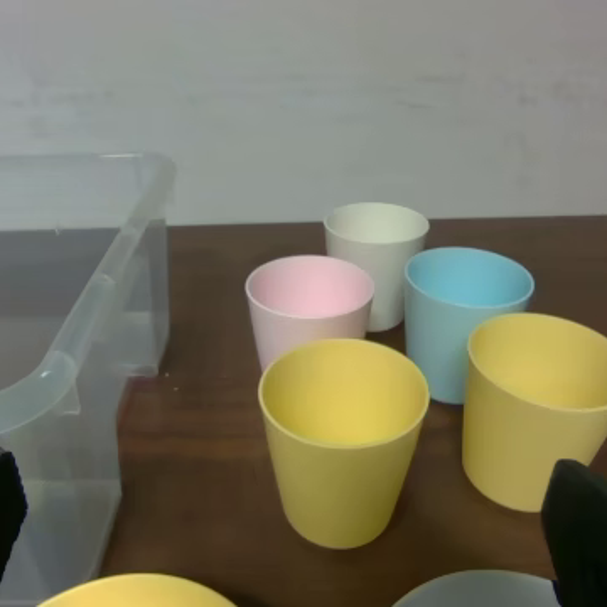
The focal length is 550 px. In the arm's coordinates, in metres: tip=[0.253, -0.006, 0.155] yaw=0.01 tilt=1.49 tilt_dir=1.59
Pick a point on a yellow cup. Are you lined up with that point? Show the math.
Yellow cup: at (552, 376)
Where the gripper would land if lowered straight down: below the picture
Gap right in the picture ≈ 0.142 m
Gap up in the picture ≈ 0.174 m
Picture right, in the arm's axes = (cos(yaw), sin(yaw)) = (cos(0.01), sin(0.01)) = (1.000, 0.010)
Picture up, in the arm's axes = (-sin(yaw), cos(yaw)) = (-0.010, 1.000)
Move = gap right * picture right + gap up * picture up = 0.142 * (1.000, 0.010) + 0.174 * (-0.010, 1.000) = (0.140, 0.175) m
Goal = tip + move = (0.253, -0.006) + (0.140, 0.175) = (0.393, 0.169) m
Distance to move = sqrt(0.140^2 + 0.175^2) = 0.224 m
Lined up (within 0.02 m)? 0.224 >= 0.02, so no
